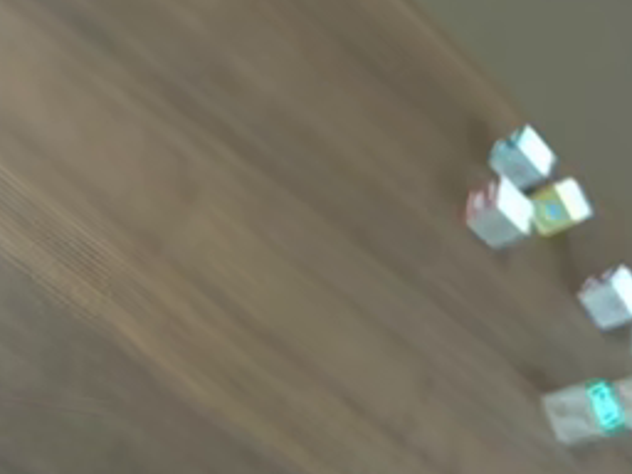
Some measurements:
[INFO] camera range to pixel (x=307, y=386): 386 mm.
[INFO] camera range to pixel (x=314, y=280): 419 mm.
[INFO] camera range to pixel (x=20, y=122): 338 mm.
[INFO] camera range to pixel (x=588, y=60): 606 mm.
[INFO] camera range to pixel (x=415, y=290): 471 mm.
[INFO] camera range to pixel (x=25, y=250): 316 mm.
